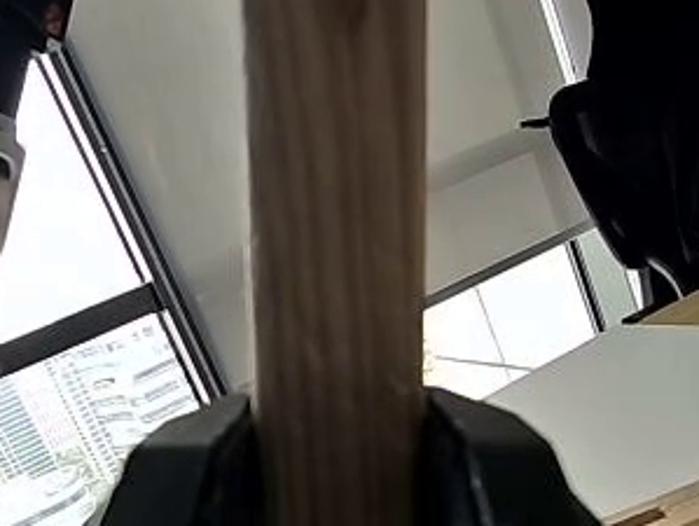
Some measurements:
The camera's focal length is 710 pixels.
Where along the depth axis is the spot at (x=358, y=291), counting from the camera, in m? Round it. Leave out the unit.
0.08
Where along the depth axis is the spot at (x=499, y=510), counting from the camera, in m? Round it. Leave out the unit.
0.06
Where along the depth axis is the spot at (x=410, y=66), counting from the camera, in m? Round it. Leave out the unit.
0.08
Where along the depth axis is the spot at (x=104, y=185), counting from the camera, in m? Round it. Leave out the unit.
1.55
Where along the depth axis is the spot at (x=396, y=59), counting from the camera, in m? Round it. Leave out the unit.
0.08
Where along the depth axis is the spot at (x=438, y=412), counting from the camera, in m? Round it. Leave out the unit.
0.09
